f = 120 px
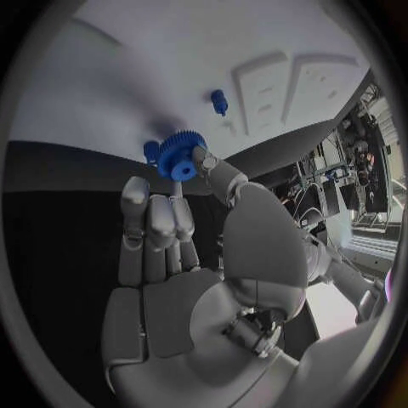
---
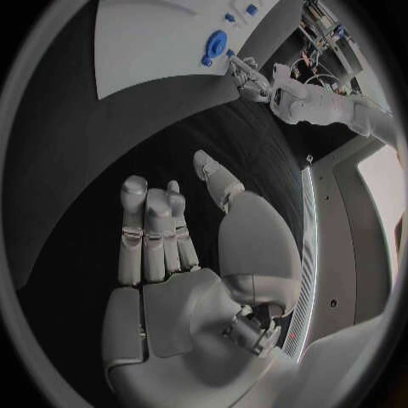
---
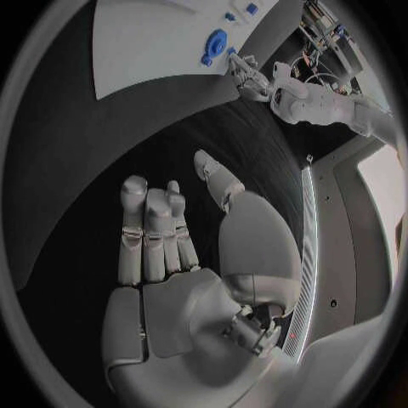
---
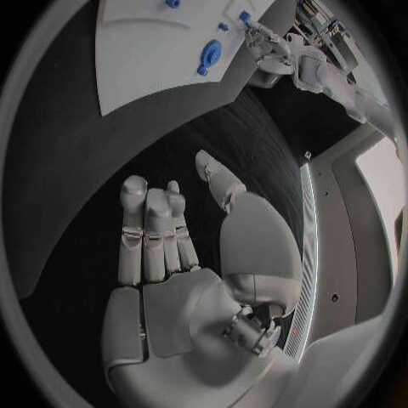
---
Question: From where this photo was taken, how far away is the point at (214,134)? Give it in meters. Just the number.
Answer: 1.066

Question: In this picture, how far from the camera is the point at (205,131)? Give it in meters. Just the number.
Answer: 1.023

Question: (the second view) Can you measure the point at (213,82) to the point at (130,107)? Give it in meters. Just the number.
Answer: 0.303

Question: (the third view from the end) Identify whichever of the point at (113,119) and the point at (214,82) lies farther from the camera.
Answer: point at (214,82)

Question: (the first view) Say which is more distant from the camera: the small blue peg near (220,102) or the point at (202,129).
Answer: point at (202,129)

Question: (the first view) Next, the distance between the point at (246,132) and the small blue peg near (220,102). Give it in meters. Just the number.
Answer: 0.095

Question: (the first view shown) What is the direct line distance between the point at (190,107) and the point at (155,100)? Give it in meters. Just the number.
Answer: 0.038

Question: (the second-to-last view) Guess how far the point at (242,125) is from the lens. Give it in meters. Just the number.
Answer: 1.323

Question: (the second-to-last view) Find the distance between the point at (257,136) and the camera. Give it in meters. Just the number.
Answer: 1.445

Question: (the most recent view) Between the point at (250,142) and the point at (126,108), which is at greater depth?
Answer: point at (250,142)

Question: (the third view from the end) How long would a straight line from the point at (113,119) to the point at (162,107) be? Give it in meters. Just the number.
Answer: 0.135

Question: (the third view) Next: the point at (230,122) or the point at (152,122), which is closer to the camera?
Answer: point at (152,122)

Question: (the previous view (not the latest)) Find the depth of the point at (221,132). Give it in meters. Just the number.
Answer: 1.075

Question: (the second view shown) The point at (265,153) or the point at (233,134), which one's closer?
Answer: point at (233,134)

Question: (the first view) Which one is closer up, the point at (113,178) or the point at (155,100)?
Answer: point at (155,100)

